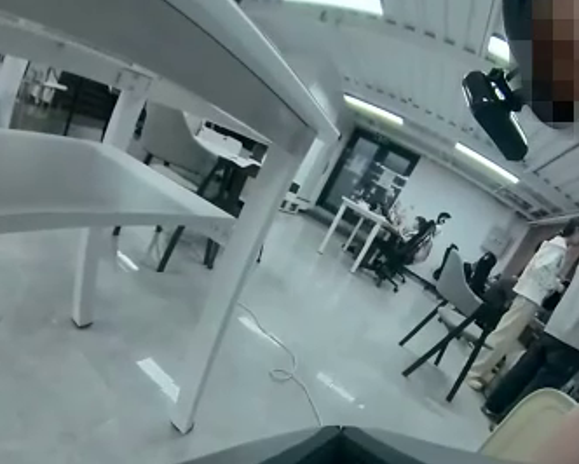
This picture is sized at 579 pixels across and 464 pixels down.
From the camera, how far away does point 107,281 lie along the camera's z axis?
3.608 ft

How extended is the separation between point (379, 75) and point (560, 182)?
360.4cm

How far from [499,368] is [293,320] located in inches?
69.22

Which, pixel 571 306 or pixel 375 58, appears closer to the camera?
pixel 571 306

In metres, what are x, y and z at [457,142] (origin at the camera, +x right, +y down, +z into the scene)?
(2.812, -1.712, 4.082)

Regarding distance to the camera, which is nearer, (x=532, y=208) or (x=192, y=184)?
(x=192, y=184)

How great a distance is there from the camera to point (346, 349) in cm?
139.2

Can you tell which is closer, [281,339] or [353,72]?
[281,339]

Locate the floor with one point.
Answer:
(47, 379)

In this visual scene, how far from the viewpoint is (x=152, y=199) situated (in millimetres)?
392

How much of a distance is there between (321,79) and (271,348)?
5.05m

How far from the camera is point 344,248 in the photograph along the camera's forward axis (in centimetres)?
454.0

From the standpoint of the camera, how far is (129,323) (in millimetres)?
927

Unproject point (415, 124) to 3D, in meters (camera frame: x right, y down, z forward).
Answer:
(2.282, -2.138, 4.676)

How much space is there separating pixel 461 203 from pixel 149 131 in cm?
490.6

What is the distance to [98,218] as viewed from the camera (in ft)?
0.94

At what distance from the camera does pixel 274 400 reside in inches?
33.07

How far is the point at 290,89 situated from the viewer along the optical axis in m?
0.31
